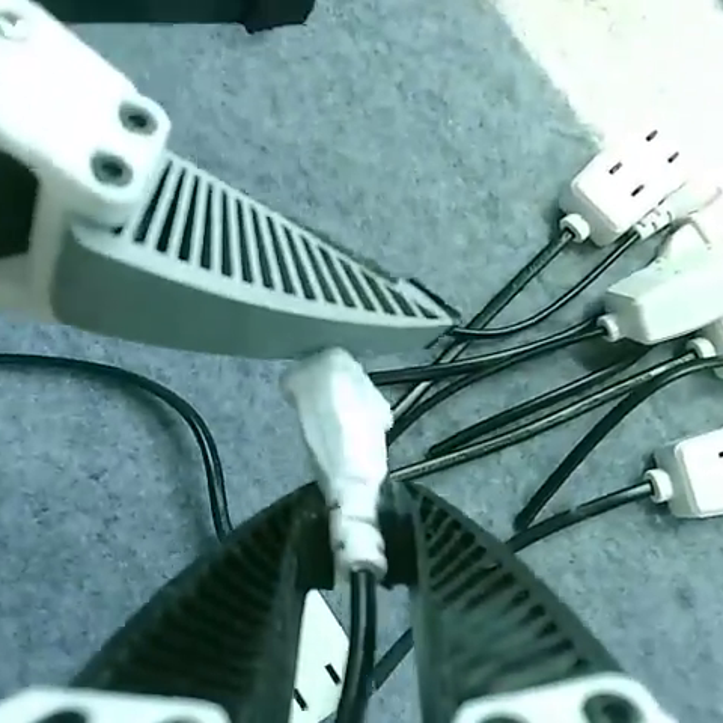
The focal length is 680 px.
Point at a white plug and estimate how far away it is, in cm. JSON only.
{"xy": [338, 430], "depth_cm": 11.7}
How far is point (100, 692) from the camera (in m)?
0.07
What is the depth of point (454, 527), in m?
0.11
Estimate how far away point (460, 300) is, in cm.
25.5
